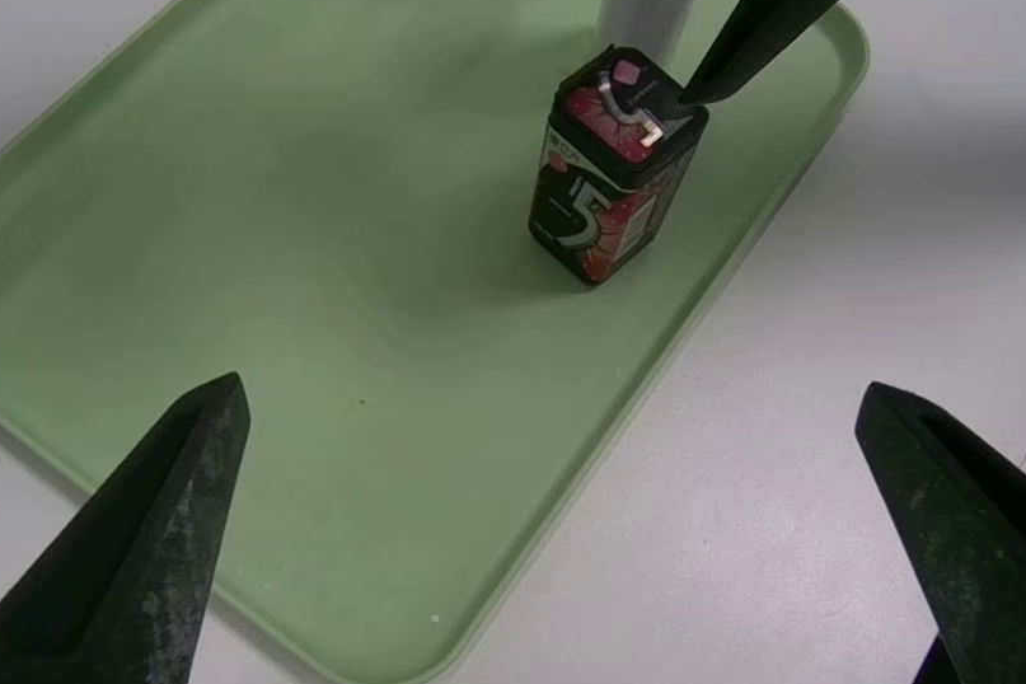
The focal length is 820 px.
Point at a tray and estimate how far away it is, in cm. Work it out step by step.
Location: (249, 214)
Opposite edges: (155, 18), (642, 388)
Span in pixels = √((642 − 155)² + (388 − 18)²) = 612 px
Actual span ≈ 27.1 cm
Distance = focal length × actual span / span in pixels = 820 × 27.1 / 612 = 36.3 cm
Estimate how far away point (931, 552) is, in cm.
10.4
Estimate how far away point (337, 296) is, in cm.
33.2
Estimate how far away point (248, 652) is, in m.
0.29
